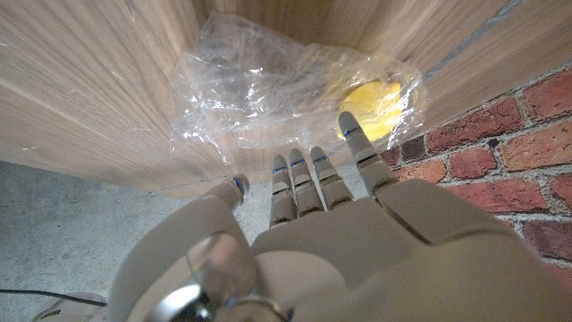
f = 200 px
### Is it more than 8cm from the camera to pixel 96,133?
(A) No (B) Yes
B

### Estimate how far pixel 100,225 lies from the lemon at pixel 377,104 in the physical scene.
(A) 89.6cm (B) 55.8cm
A

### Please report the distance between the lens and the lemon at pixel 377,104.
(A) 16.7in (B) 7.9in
B

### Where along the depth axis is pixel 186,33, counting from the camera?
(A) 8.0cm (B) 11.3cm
B

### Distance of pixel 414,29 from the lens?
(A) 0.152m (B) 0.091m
A

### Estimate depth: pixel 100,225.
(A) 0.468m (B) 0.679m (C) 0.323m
B

